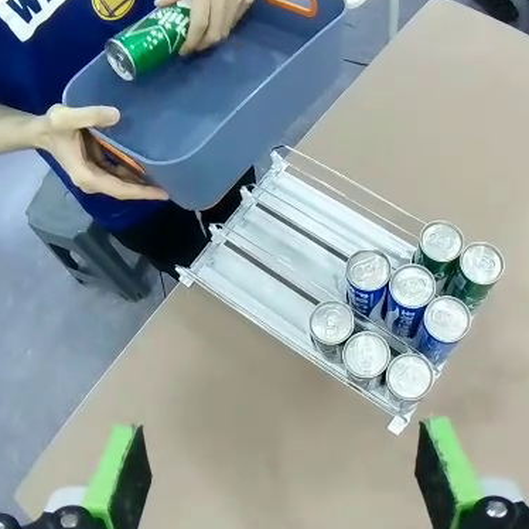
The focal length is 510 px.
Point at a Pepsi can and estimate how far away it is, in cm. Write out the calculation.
Location: (368, 272)
Opposite edges: (347, 283), (388, 283)
Apparent size = 388 − 347 = 41 px
Physical size ≈ 4.6 cm
Depth = focal length × physical size / apparent size = 510 × 4.6 / 41 = 57.2 cm
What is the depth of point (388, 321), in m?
0.635
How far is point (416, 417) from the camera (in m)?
0.631
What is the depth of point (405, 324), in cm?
60.1
